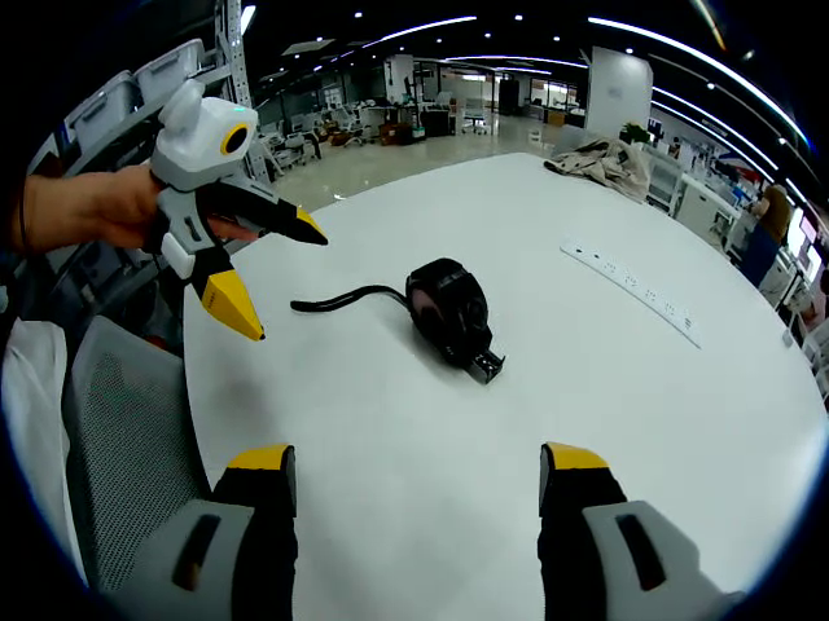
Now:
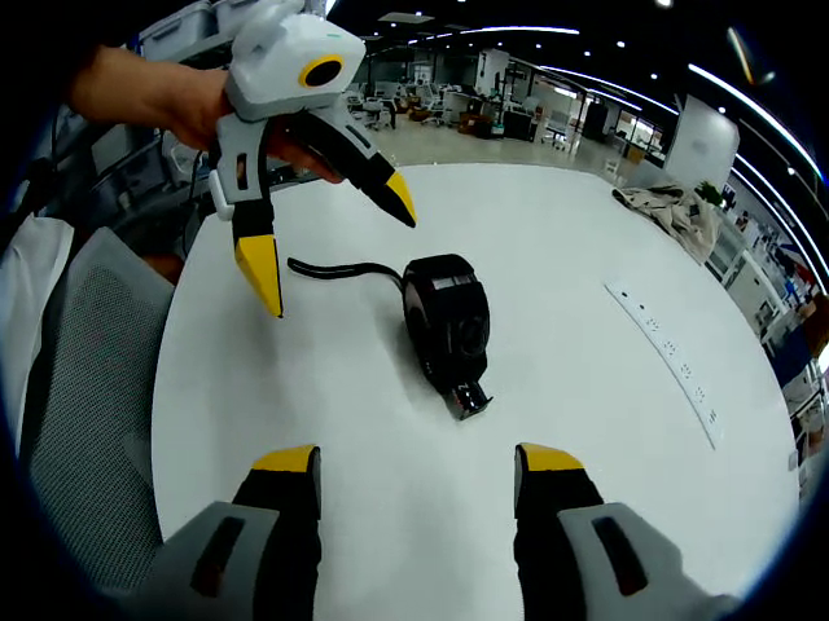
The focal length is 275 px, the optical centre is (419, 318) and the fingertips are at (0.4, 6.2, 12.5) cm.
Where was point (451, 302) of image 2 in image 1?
[454, 293]
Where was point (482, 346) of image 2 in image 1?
[485, 321]
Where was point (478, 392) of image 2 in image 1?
[492, 357]
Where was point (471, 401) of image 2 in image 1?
[489, 365]
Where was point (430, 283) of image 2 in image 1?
[436, 284]
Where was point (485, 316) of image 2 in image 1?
[481, 297]
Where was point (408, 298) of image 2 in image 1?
[416, 302]
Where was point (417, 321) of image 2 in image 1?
[430, 318]
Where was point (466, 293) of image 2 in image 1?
[463, 283]
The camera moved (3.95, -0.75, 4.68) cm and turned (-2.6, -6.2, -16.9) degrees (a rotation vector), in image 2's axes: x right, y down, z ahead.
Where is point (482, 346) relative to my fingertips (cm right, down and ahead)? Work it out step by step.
Same point in image 1: (485, 321)
Lens distortion: small
Corrected for the turn = (485, 321) rotated by (2.6, 6.2, 16.9) degrees = (515, 333)
Disparity in x = 515 - 482 = 33 px
Pixels from centre = 515 - 419 = 96 px
Depth = (focal length · move right - pixels from centre · move ahead) / disparity = (275 · 3.95 - 96 · 4.68) / 33 = (1086.25 - 449.28) / 33 = 636.97 / 33 = 19.3 cm
Right of the camera ≈ 4.6 cm
Down from the camera ≈ 2.0 cm
From the fingertips = (right, down, depth) - fingertips = (4.6, 2.0, 19.3) - (0.4, 6.2, 12.5) = (4.2, -4.2, 6.8) cm
Between the fingers? no
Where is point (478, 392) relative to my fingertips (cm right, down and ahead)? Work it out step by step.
Same point in image 1: (492, 357)
Lens distortion: small
Corrected for the turn = (492, 357) rotated by (2.6, 6.2, 16.9) degrees = (511, 370)
Disparity in x = 511 - 478 = 33 px
Pixels from centre = 511 - 419 = 92 px
Depth = (focal length · move right - pixels from centre · move ahead) / disparity = (275 · 3.95 - 92 · 4.68) / 33 = (1086.25 - 430.56) / 33 = 655.69 / 33 = 19.9 cm
Right of the camera ≈ 4.5 cm
Down from the camera ≈ 5.6 cm
From the fingertips = (right, down, depth) - fingertips = (4.5, 5.6, 19.9) - (0.4, 6.2, 12.5) = (4.1, -0.6, 7.4) cm
Between the fingers? no
